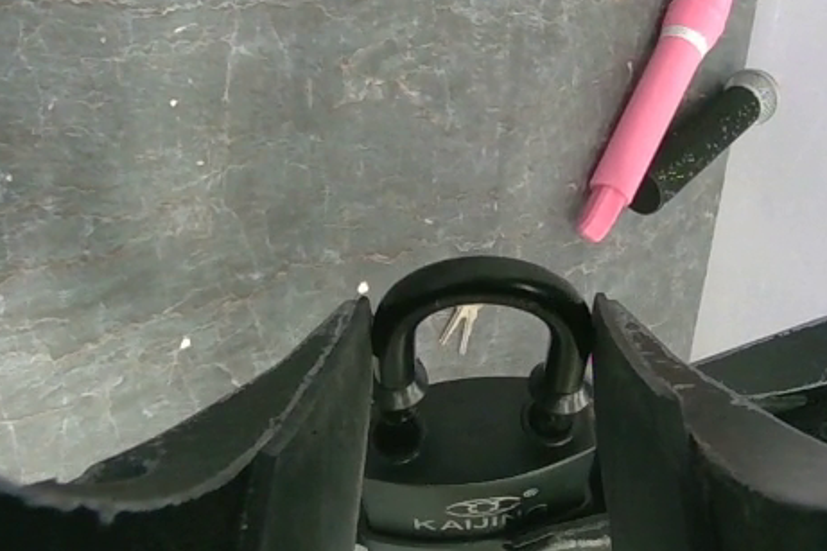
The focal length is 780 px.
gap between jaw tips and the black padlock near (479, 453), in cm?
2.5
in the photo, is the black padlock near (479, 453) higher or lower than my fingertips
lower
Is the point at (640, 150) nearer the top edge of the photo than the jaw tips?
yes
